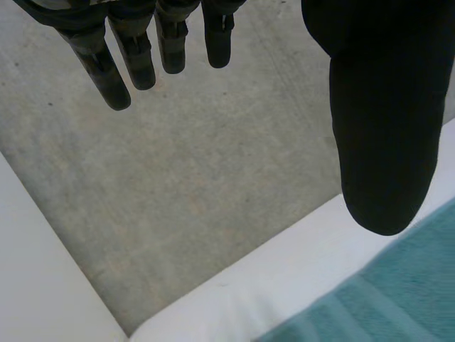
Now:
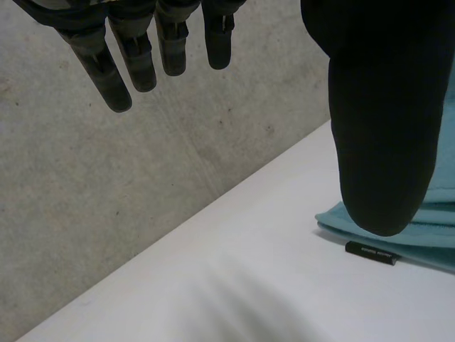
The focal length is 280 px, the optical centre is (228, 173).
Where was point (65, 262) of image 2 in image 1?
[201, 244]
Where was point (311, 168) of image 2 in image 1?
out of view
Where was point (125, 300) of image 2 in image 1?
[270, 285]
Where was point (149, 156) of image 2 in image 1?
[278, 144]
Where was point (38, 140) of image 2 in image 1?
[180, 128]
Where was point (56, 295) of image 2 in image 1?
[193, 274]
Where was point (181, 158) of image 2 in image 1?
[309, 146]
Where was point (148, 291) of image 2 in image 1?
[295, 278]
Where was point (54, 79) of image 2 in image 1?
[194, 71]
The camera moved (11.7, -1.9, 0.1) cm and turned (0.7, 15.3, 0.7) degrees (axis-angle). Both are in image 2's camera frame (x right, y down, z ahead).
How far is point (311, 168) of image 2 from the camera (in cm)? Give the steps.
Same point in image 1: out of view, so can't triangulate
Estimated depth: about 54.4 cm
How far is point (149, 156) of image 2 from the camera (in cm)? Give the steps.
Same point in image 1: (278, 144)
Lens distortion: small
Without the rotation = (278, 144) rotated by (-0.7, -15.3, -0.7) degrees = (202, 148)
Disparity in x = 202 - 149 = 53 px
Pixels from centre = 202 - 228 = -26 px
Depth = (focal length * move right - pixels from centre * move ahead) / disparity = (280 * 11.7 - (-26) * 0.1) / 53 = (3276 - (-2.6)) / 53 = 3278.6 / 53 = 61.9 cm
